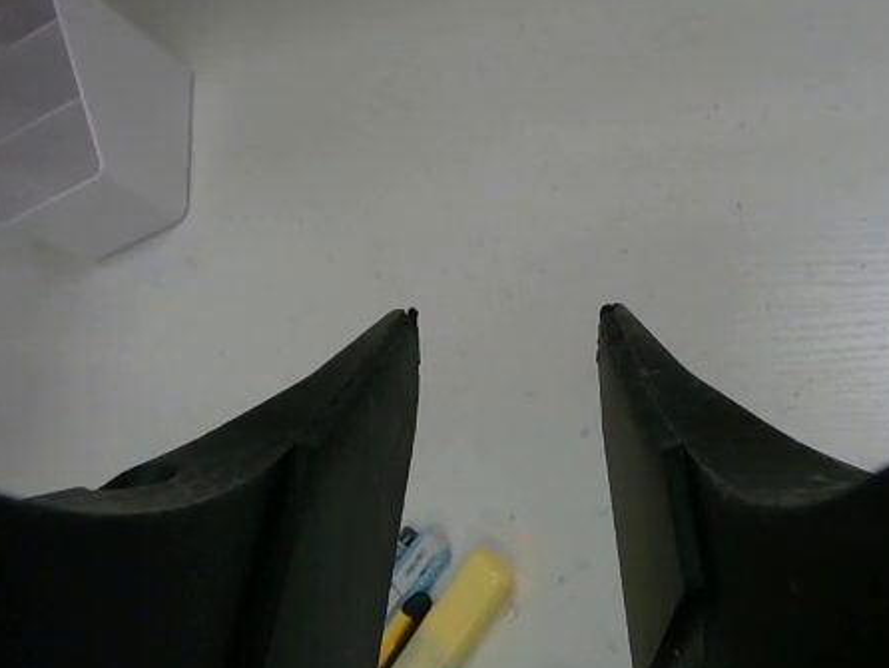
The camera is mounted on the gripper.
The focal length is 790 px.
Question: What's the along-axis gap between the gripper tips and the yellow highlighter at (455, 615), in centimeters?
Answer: 0.7 cm

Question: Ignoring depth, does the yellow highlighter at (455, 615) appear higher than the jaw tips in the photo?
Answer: No

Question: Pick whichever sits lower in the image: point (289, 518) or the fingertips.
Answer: Point (289, 518)

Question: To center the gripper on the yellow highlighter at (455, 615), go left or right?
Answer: Left

